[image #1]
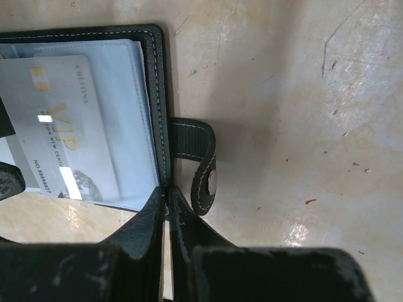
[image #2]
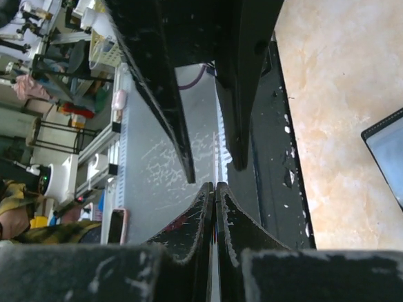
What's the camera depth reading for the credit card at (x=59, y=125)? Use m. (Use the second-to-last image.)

0.138 m.

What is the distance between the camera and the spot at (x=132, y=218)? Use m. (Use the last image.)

It's 0.658 m away.

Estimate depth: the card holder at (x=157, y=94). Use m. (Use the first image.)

About 0.120 m.

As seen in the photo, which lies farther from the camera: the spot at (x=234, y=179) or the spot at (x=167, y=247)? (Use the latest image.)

The spot at (x=234, y=179), I'd say.

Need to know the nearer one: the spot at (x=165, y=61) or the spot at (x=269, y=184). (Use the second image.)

Going with the spot at (x=165, y=61).

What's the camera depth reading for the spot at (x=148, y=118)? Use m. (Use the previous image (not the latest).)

Approximately 0.125 m.

